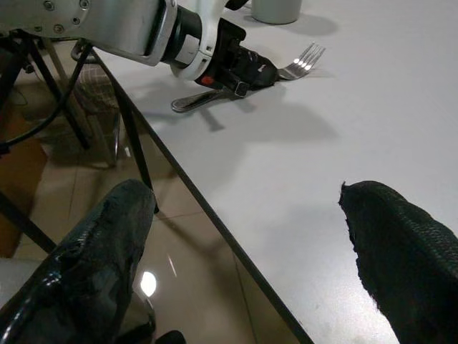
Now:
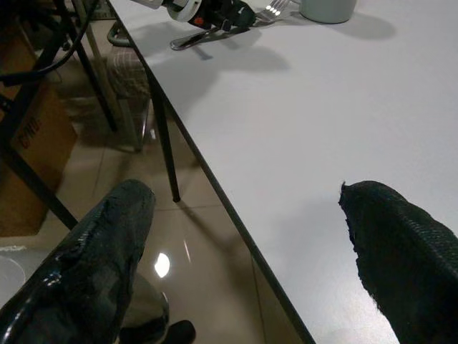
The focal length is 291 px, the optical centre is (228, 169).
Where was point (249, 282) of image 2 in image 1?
[234, 283]
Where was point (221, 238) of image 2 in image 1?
[203, 243]
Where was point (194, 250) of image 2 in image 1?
[177, 258]
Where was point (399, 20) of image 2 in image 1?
[342, 18]
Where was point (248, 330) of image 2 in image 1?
[238, 331]
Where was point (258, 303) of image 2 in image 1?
[245, 303]
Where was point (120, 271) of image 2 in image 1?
on the gripper
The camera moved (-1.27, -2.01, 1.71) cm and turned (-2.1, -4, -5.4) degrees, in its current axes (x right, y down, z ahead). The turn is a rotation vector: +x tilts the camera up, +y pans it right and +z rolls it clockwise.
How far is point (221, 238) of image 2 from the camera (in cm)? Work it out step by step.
Same point in image 1: (203, 243)
Lens distortion: small
With the camera's turn undone = (203, 243) rotated by (2.1, 4, 5.4) degrees = (217, 230)
Disparity in y = 230 - 238 = -8 px, too small to triangulate
Depth by eye: about 89.8 cm
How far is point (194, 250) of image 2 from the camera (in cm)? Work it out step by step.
Same point in image 1: (177, 258)
Lens distortion: small
With the camera's turn undone = (177, 258) rotated by (2.1, 4, 5.4) degrees = (191, 241)
Disparity in y = 241 - 250 = -9 px, too small to triangulate
Depth by eye: about 88.2 cm
